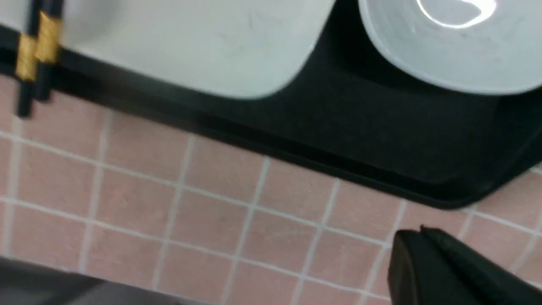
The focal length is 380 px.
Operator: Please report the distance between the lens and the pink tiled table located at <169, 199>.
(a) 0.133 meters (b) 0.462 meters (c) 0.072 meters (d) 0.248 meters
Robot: (d) 0.248 meters
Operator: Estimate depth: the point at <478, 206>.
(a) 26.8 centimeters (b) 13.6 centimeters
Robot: (a) 26.8 centimeters
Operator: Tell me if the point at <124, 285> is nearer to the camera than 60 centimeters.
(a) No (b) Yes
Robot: (b) Yes
